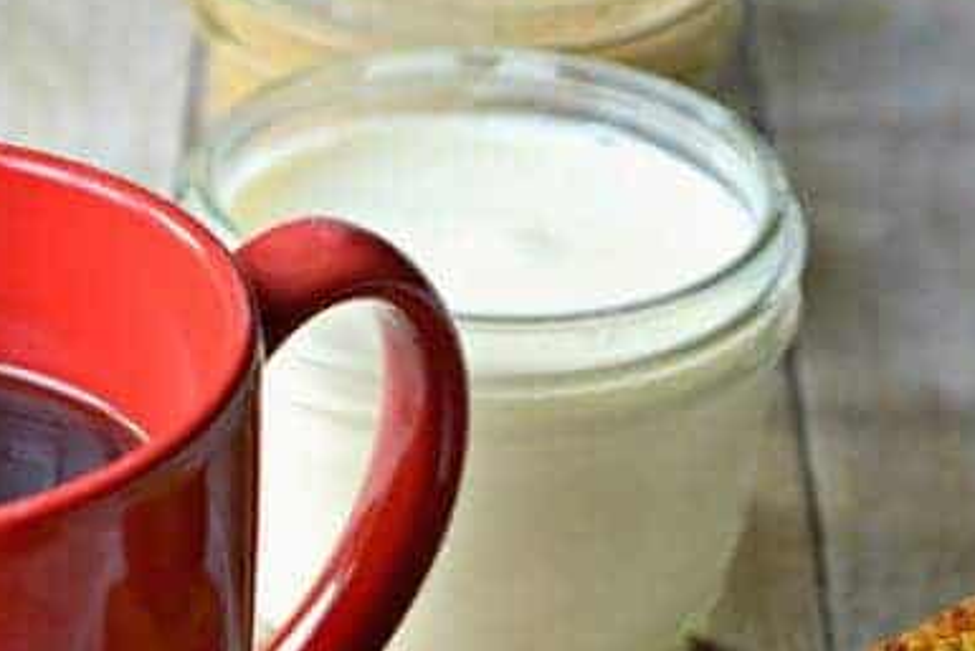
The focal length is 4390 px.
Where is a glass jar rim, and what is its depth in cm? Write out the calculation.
Position in the image: (563, 100)
Edges: (244, 100), (801, 252)
Size in the image = √((801 - 244)² + (252 - 100)²) = 577 px
Real size ≈ 8.8 cm
Distance from the camera = focal length · real size / size in the image = 4390 · 8.8 / 577 = 67.0 cm
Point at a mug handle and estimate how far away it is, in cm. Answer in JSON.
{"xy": [383, 497], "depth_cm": 55.9}
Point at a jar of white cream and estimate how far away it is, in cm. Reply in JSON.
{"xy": [553, 330], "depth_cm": 61.7}
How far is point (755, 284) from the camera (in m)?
0.634
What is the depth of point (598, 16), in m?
0.718
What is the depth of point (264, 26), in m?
0.726
